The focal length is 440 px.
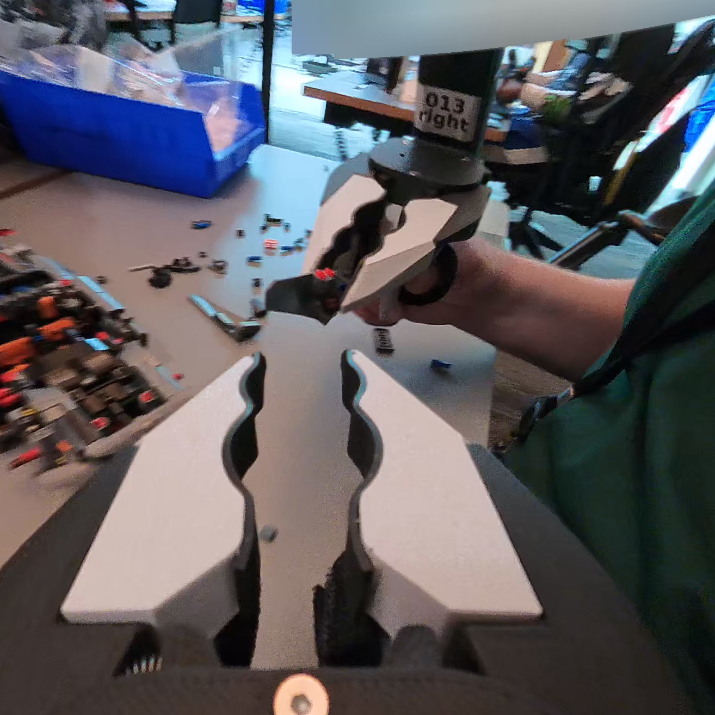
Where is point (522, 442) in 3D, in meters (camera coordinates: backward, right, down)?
(-0.313, 0.110, 0.060)

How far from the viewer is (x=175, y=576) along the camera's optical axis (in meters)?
0.061

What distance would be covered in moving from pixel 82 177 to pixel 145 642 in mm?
689

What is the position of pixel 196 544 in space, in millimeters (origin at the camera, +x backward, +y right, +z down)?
(-66, -27, 31)

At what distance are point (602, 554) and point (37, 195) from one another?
65.6 centimetres

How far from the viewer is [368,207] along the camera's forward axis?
0.261 metres

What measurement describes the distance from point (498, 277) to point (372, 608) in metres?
0.315

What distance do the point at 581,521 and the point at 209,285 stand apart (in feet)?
1.190

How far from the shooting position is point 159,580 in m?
0.060

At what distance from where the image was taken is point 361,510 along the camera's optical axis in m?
0.076

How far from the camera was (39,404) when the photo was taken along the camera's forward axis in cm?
21.9

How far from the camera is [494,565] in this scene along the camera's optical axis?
0.226ft

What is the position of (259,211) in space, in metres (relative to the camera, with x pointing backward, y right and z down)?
(-0.589, -0.135, -0.188)

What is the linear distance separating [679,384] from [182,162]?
1.855ft

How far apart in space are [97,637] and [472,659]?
0.166ft

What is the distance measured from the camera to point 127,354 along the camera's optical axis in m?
0.263

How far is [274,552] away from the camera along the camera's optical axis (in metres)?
0.232

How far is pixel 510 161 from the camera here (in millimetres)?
1954
